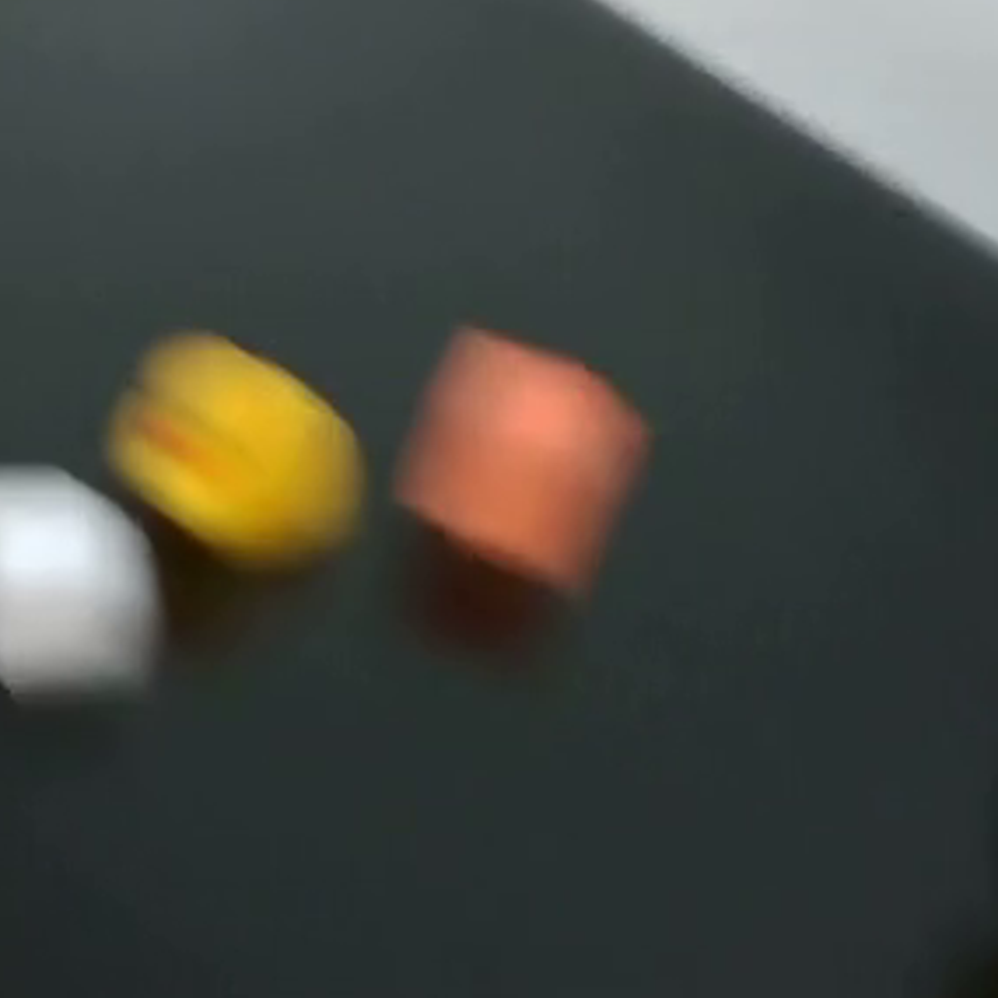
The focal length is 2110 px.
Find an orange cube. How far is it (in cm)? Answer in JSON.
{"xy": [527, 449], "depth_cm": 48.4}
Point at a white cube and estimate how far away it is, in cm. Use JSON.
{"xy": [36, 565], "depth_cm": 43.5}
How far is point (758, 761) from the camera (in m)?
0.47
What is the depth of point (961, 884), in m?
0.45
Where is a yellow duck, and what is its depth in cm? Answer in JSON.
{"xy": [232, 449], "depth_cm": 47.5}
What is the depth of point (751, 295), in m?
0.60
